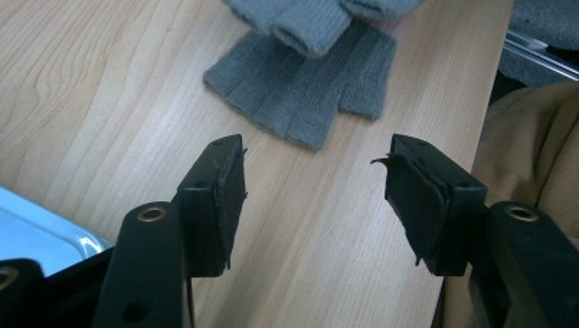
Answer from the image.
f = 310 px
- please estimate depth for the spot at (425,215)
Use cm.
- Looks like 8.6 centimeters.
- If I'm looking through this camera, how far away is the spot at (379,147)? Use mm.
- About 209 millimeters.
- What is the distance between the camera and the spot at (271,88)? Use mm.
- 211 millimeters, roughly.
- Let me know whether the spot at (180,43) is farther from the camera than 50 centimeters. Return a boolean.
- False
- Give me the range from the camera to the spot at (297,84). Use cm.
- 21.4 centimeters from the camera.
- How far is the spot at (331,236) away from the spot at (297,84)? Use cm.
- 10.4 centimeters or so.
